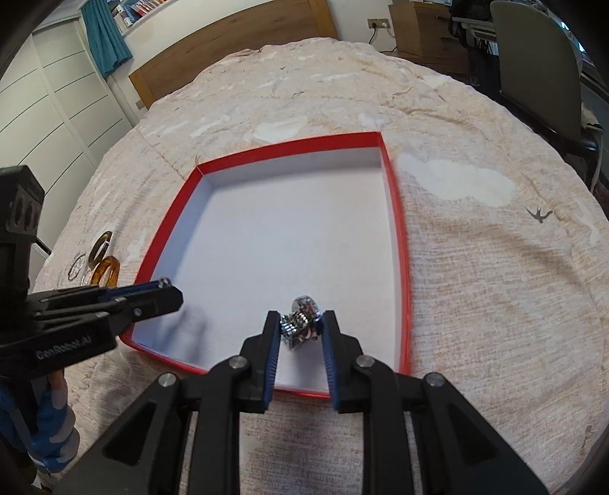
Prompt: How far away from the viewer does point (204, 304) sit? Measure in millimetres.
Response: 179 millimetres.

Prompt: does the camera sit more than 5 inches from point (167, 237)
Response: Yes.

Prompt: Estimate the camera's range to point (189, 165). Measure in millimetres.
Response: 335 millimetres.

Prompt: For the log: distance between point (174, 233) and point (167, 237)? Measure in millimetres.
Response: 10 millimetres.

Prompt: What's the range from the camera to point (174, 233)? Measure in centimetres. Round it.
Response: 21 centimetres.

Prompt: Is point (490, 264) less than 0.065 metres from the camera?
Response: No.

